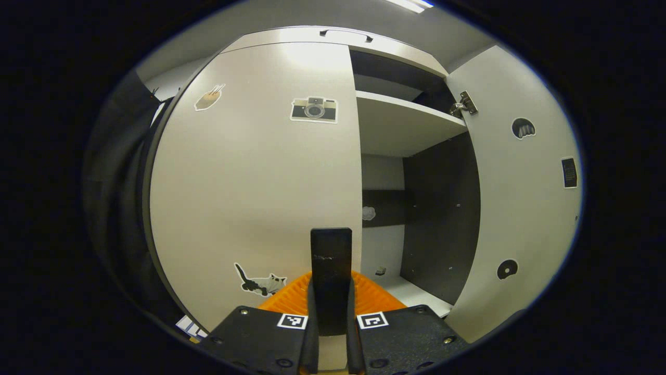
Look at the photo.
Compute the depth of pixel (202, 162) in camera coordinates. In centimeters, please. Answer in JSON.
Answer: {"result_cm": 13.3}
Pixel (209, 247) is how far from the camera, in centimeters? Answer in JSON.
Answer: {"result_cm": 12.6}
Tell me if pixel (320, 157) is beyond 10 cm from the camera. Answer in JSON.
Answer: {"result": true}
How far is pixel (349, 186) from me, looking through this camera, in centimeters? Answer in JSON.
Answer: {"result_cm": 15.9}
